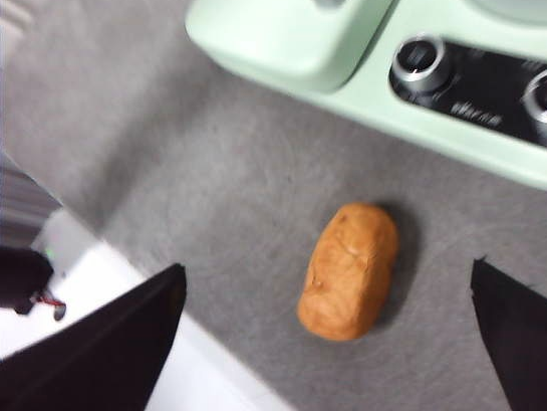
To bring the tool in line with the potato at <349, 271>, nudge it right.
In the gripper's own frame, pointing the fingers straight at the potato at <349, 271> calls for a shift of 1 centimeter right and 9 centimeters down.
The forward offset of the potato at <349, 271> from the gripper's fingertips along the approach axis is 14 centimeters.
